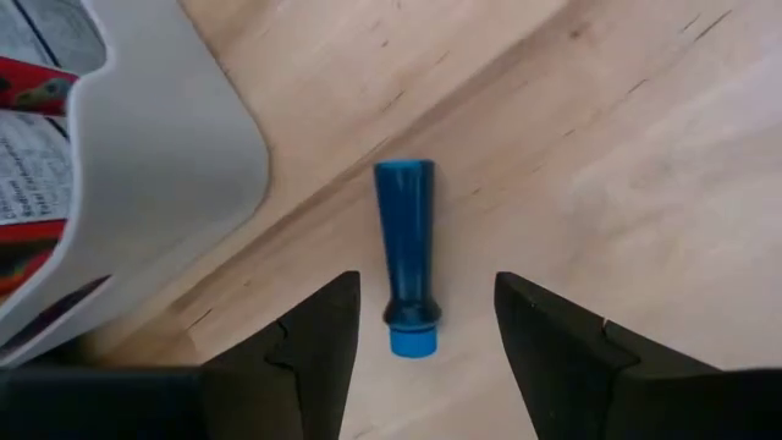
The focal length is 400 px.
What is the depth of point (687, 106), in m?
0.122
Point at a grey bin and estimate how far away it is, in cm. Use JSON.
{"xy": [160, 160], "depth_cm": 10.3}
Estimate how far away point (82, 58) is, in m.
0.112
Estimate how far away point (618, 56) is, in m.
0.124
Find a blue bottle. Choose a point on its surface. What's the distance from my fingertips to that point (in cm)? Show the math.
Where the fingertips would meet: at (431, 292), depth ≈ 11.0 cm
Blue bottle: at (403, 271), depth ≈ 13.2 cm
Ahead = object depth - fingertip depth = 13.2 - 11.0 = 2.2 cm
Right of the fingertips ≈ -0.7 cm
Down from the fingertips ≈ -0.3 cm
Straight-line distance = √(ahead² + right² + down²) = √(2.2² + (-0.7)² + (-0.3)²) = 2.3 cm
